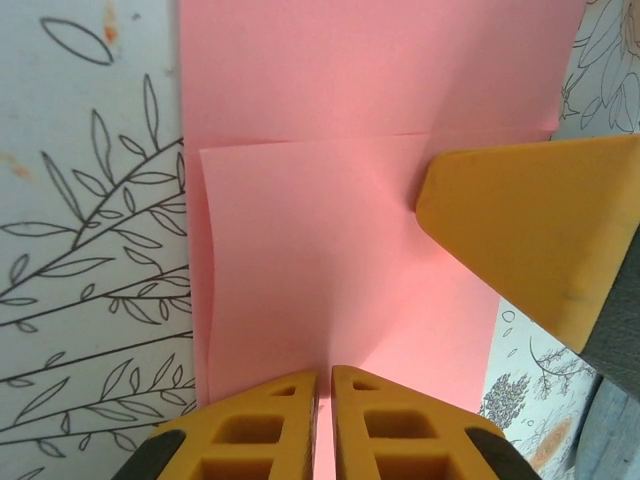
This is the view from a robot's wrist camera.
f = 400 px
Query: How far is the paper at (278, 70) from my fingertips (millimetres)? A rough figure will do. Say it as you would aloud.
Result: seventy millimetres
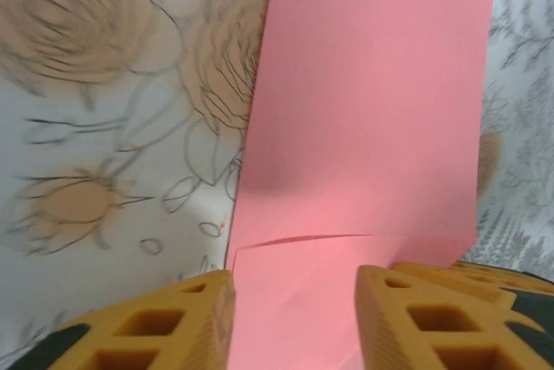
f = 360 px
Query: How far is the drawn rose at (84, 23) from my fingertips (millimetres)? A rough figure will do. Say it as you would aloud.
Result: seventy-six millimetres
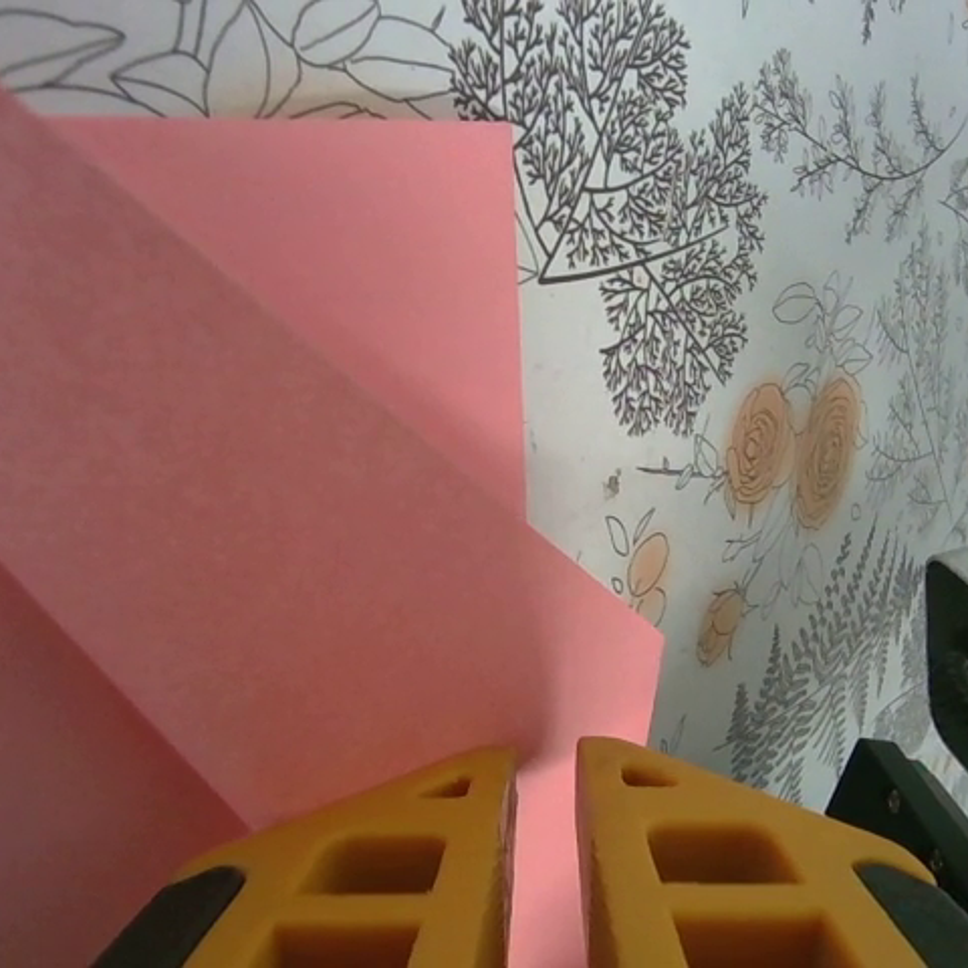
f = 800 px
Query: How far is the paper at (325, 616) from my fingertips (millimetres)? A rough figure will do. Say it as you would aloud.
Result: thirty-six millimetres
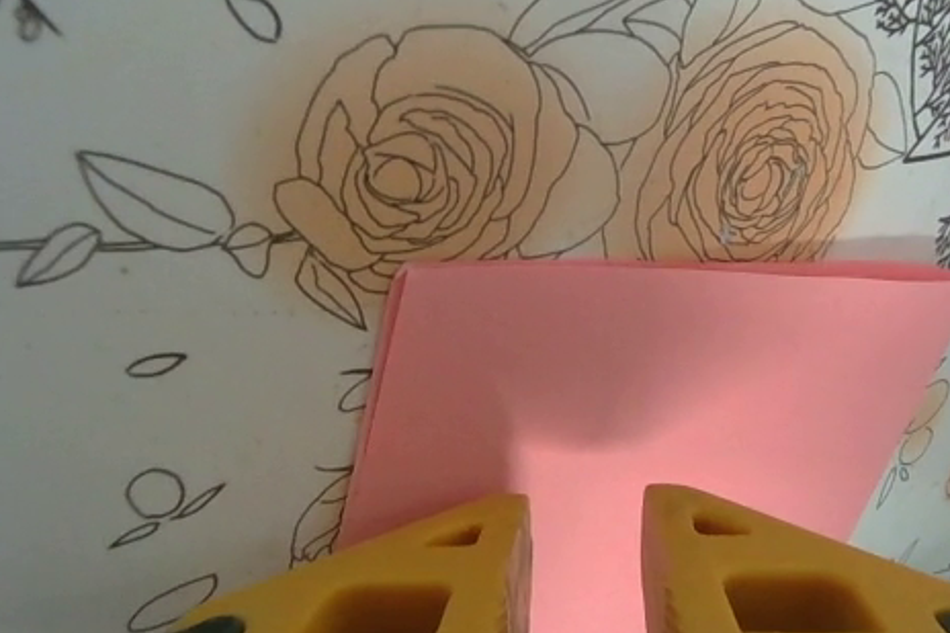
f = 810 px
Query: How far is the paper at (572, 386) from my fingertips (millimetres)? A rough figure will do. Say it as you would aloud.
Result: seventeen millimetres
